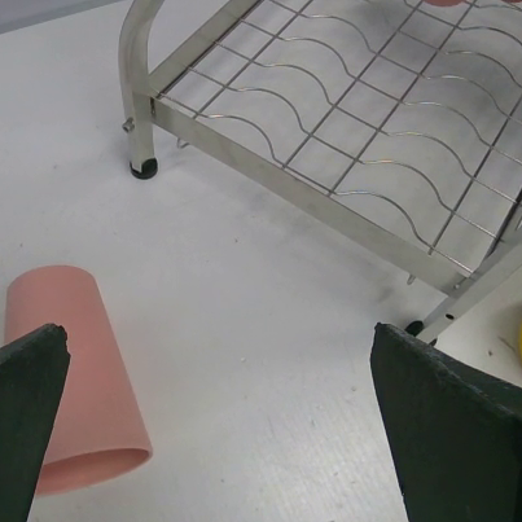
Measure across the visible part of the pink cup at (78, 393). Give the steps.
True size ~ 14.4 cm
Opposite edges: (52, 265), (96, 482)
Apparent size = sqrt((96 - 52)**2 + (482 - 265)**2) = 221 px
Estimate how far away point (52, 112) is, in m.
0.460
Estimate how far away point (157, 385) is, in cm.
36.0
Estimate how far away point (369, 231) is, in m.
0.338
